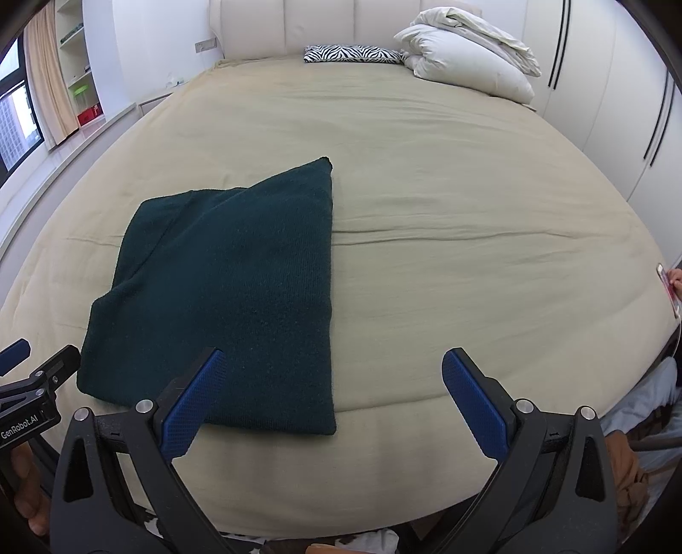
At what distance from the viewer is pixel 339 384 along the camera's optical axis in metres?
0.169

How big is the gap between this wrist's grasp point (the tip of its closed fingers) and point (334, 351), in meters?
0.056

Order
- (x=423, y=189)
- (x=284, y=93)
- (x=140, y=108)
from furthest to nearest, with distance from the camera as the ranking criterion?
(x=140, y=108) > (x=284, y=93) > (x=423, y=189)

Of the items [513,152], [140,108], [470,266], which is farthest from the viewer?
[140,108]

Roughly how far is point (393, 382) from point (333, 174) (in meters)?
0.250

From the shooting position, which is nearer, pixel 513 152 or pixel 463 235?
pixel 463 235

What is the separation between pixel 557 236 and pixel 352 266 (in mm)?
294

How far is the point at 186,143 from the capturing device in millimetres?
394

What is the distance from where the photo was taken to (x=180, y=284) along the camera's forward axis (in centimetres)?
19.3

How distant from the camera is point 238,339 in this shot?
0.174 meters

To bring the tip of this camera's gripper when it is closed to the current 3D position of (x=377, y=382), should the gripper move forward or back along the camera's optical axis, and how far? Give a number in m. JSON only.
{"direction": "forward", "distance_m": 0.041}

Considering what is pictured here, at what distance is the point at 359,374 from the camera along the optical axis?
0.568ft

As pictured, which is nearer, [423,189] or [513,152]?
[423,189]

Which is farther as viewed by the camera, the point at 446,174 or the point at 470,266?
the point at 446,174

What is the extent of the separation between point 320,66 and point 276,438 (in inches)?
54.12

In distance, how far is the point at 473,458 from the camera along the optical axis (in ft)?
0.441

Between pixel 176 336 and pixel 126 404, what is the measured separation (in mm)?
70

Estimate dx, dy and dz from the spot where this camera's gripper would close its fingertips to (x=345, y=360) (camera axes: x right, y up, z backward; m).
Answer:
(0.007, -0.019, -0.050)

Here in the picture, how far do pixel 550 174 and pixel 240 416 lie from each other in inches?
25.44

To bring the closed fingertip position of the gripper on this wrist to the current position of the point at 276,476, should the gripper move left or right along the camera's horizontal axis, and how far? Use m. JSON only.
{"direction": "left", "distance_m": 0.037}

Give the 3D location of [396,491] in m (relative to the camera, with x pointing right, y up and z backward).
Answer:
(0.039, -0.133, -0.126)

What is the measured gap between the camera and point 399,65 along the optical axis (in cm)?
106.9

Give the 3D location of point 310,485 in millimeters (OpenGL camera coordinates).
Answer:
(-14, -126, -129)

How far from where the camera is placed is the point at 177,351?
0.165 m

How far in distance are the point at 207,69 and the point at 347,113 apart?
1.458m

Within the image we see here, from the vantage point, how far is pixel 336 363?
0.178 metres

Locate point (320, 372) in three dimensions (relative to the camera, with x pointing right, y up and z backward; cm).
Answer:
(-0.8, -5.9, -16.5)
